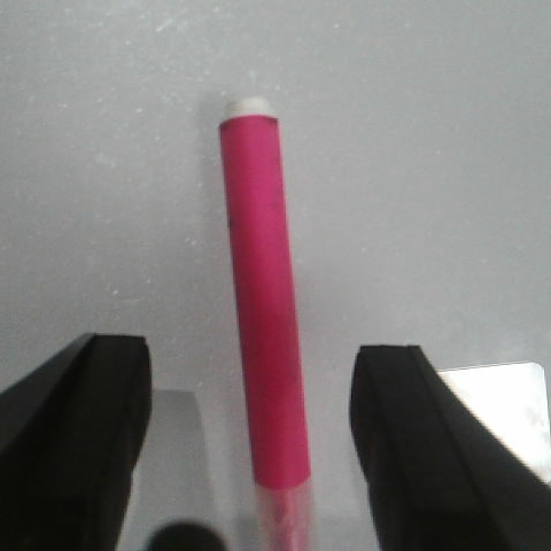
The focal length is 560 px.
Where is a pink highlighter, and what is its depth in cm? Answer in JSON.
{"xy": [249, 131], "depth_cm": 13.7}
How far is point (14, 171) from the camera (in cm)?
15.2
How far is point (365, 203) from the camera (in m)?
0.155
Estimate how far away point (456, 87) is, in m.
0.156
